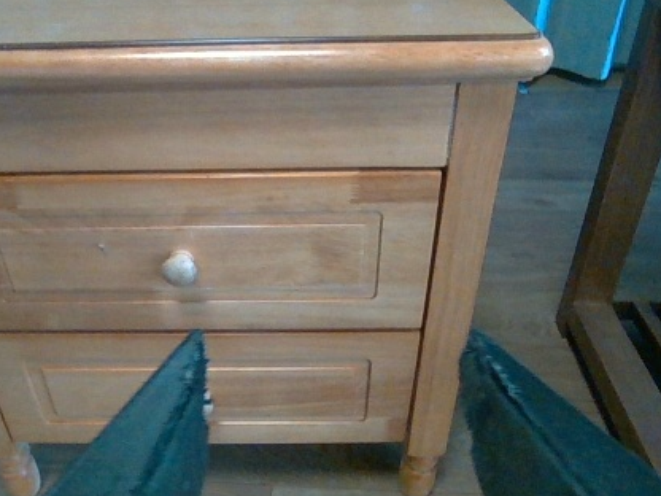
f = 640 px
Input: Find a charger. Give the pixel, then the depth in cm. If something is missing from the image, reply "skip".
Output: skip
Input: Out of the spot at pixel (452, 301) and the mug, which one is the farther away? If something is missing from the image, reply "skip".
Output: skip
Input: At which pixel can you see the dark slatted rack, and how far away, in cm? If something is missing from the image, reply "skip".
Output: (591, 318), 83 centimeters
